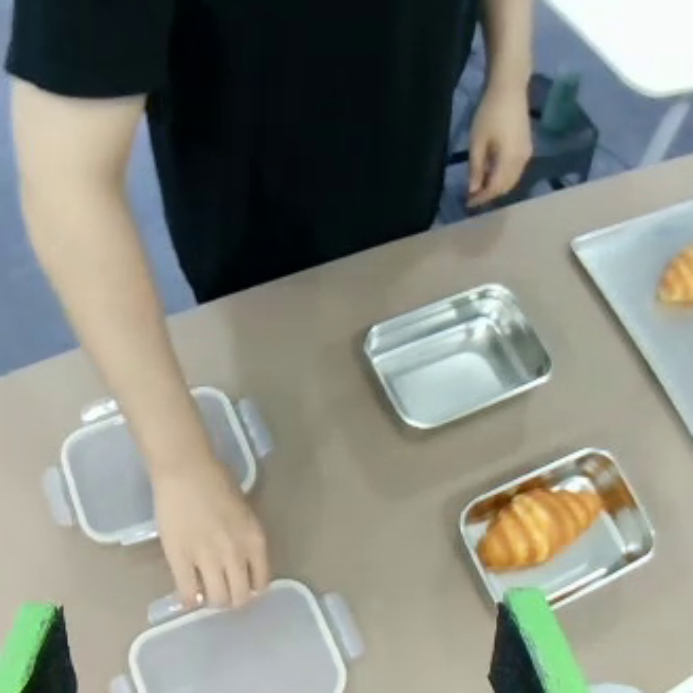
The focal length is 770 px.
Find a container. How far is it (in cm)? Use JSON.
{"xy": [448, 360], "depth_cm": 83.8}
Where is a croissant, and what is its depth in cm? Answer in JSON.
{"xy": [539, 525], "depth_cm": 70.5}
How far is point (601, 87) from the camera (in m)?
2.282
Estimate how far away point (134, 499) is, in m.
0.759
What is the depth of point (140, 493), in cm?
76.3
